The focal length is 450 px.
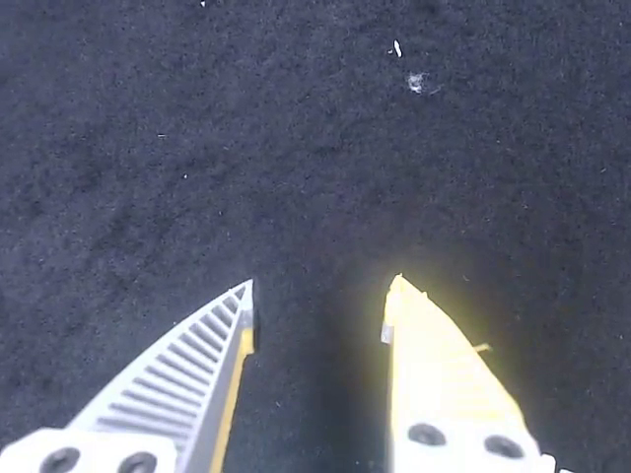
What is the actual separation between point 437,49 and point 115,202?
0.14 m

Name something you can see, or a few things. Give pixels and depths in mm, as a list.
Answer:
- bare black table [295, 118]: 176 mm

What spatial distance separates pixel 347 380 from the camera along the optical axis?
0.17 m

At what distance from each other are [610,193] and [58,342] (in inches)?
8.91

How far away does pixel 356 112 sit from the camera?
7.06 inches

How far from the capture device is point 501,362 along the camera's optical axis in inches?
7.02

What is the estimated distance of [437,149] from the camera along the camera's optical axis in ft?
0.60

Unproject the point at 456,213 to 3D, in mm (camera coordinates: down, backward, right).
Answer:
(-7, -181, 62)

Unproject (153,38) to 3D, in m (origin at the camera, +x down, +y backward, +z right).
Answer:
(-0.073, -0.172, -0.057)

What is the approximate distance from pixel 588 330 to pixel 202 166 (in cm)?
16.9

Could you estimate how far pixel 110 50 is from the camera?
0.17 m

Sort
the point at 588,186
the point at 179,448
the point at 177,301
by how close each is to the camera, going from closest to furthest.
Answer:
the point at 179,448, the point at 177,301, the point at 588,186

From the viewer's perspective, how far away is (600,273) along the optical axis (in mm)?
187

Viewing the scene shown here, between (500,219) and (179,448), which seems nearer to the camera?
(179,448)

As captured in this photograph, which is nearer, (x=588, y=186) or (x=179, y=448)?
(x=179, y=448)

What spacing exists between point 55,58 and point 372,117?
12.2cm

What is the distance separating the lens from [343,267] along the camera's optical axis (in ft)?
0.57

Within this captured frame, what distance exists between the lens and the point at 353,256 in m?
0.17
